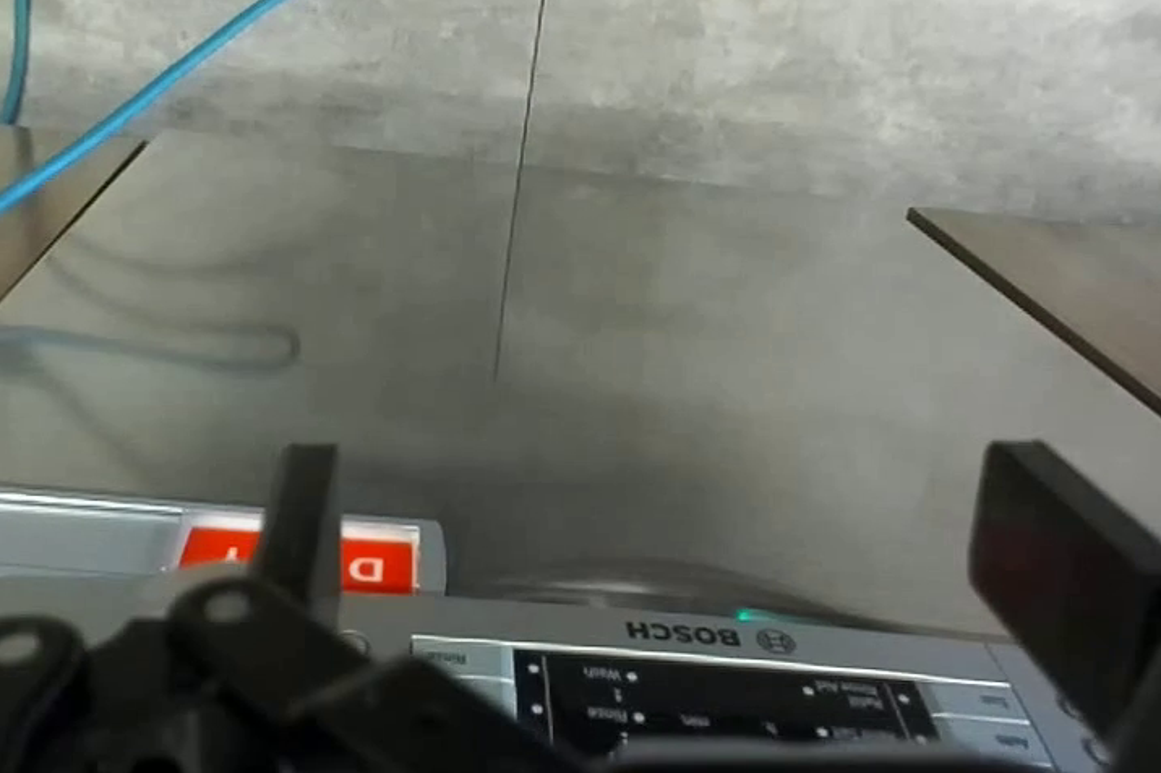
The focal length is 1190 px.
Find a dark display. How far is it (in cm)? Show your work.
Position in the image: (597, 702)
Edges: (517, 700), (931, 722)
Apparent span = sqrt((931 - 517)**2 + (722 - 700)**2) = 415 px
Physical span ~ 12.1 cm
Depth = focal length * physical span / apparent span = 1190 * 12.1 / 415 = 34.7 cm
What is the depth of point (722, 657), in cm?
36.2
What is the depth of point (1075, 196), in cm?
106.3
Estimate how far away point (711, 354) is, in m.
0.621
